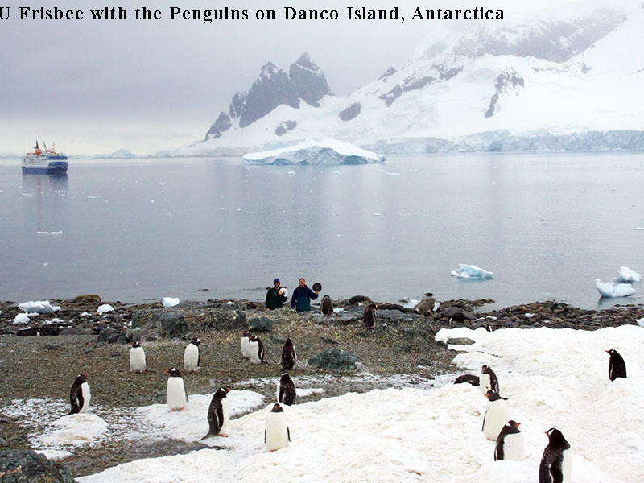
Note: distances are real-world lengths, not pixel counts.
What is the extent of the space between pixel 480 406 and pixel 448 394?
0.69 m

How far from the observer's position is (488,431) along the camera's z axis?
7.05 metres

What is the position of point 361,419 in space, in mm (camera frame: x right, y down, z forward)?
(462, 2061, 7959)

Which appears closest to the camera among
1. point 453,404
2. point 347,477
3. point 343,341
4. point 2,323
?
point 347,477

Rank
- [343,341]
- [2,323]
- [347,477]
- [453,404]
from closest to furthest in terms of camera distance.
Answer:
[347,477], [453,404], [343,341], [2,323]

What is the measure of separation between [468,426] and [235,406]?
3089 mm

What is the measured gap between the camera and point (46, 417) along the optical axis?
27.2 ft

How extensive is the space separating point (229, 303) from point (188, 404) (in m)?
8.49

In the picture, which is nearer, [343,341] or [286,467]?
[286,467]

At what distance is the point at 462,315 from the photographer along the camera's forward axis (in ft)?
58.9

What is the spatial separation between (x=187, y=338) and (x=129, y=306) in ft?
30.1

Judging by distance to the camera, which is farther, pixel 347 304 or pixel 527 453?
pixel 347 304

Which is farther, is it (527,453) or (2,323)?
(2,323)

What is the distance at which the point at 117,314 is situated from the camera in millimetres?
19730

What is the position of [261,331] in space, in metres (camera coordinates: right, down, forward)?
(-1.18, 1.75, 13.35)

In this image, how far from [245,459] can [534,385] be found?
15.2 feet

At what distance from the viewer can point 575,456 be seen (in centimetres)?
654

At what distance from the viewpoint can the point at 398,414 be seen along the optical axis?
8113 millimetres

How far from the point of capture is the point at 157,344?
40.9ft

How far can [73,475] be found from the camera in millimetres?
6452

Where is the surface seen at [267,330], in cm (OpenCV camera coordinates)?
(-106, 174, 1338)

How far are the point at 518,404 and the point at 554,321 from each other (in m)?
9.83

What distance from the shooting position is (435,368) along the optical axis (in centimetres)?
1158
